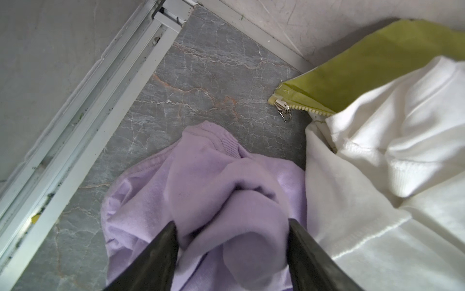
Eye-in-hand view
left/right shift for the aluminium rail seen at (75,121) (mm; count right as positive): -181
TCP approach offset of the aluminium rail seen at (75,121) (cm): 11.9
